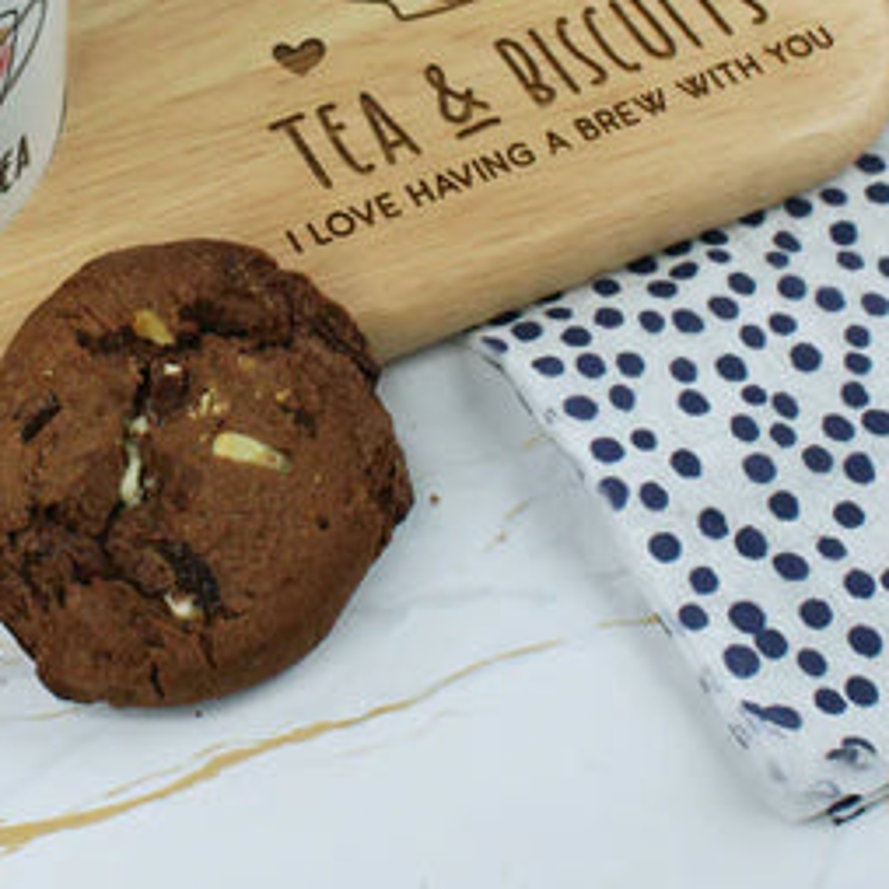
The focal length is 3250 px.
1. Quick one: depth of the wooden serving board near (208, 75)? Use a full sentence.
The depth of the wooden serving board near (208, 75) is 471 millimetres.
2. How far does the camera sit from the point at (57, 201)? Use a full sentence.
The point at (57, 201) appears at a camera distance of 456 millimetres.
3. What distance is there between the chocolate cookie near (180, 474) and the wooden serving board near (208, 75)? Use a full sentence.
The segment joining the chocolate cookie near (180, 474) and the wooden serving board near (208, 75) has a length of 76 millimetres.
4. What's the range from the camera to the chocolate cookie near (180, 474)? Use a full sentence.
The camera sees the chocolate cookie near (180, 474) at a depth of 414 millimetres.
